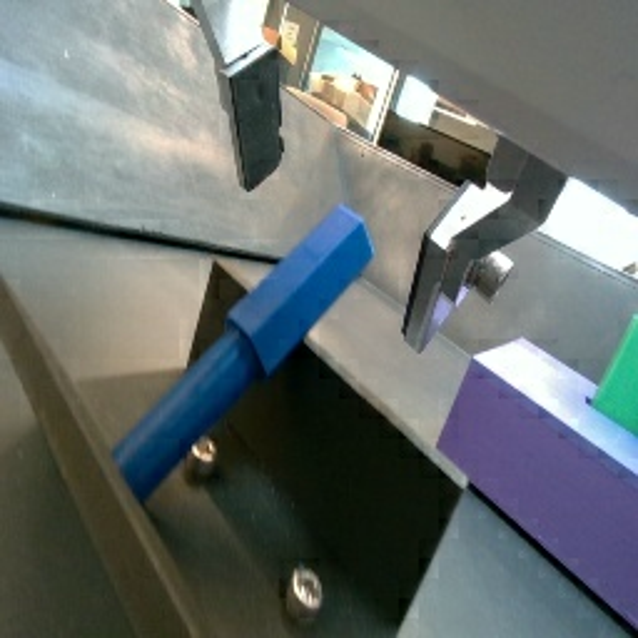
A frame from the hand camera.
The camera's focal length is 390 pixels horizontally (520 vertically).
In this image, the depth of pixel [270, 133] is roughly 0.16 meters.
In the real scene, pixel [395, 489] and pixel [68, 469] are separated by 0.09 meters, point to point.
Ranking pixel [395, 489] and pixel [143, 616] by depth, the farther comes out as pixel [395, 489].
Of pixel [135, 402] and pixel [407, 402], the camera is closer to pixel [135, 402].
Pixel [33, 596] has a depth from the camera of 0.09 meters.
Relative to the camera, pixel [68, 469] sits at a depth of 0.08 meters.
